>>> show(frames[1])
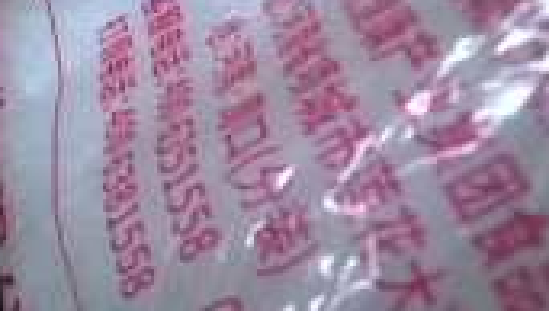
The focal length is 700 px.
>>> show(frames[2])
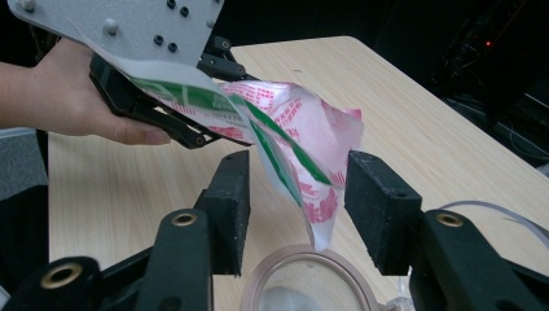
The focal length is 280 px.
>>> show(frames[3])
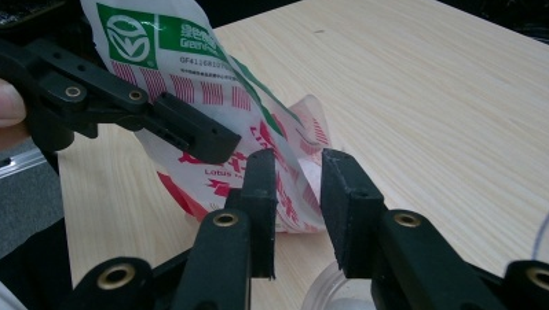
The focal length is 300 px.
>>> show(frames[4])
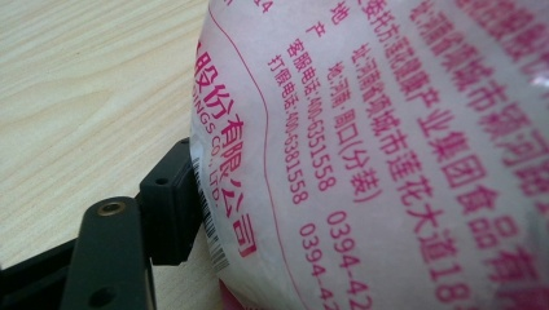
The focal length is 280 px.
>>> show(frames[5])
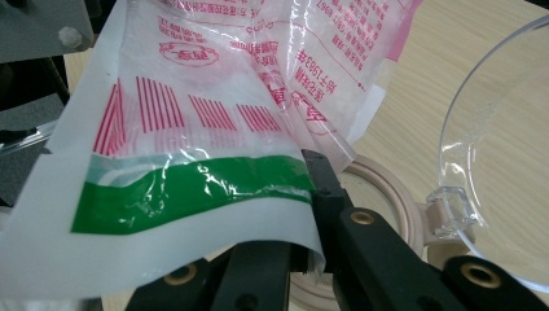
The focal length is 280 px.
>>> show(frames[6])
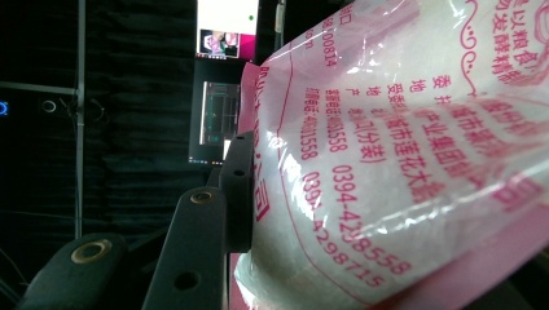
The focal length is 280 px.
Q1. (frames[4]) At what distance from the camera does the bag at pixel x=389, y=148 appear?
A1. 49 millimeters

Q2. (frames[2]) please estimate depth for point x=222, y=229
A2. 74 millimeters

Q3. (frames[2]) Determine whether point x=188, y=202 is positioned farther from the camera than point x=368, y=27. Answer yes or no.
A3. No

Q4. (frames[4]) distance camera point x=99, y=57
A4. 138 millimeters

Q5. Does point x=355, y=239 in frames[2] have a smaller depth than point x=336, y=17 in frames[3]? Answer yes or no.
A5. Yes

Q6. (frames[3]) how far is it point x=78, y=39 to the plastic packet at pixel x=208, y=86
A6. 66 millimeters

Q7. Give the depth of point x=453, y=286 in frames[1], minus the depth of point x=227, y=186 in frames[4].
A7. -21 millimeters

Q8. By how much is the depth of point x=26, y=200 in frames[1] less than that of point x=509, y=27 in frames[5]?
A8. 284 millimeters

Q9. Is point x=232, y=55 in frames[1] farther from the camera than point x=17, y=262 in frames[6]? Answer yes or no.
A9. No

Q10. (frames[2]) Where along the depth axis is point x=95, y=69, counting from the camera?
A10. 169 millimeters

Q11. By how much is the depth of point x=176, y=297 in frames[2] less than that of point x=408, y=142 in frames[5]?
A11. 218 millimeters

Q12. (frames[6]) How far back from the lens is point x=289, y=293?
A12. 79 millimeters

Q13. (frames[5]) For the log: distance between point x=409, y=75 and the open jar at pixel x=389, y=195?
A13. 231 millimeters

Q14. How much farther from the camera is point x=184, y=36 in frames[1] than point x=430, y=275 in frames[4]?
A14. 28 millimeters

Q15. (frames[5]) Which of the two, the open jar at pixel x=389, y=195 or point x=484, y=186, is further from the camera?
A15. Point x=484, y=186

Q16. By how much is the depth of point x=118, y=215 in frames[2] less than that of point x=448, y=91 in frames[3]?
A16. 73 millimeters

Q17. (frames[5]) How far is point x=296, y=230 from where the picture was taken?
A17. 72 millimeters

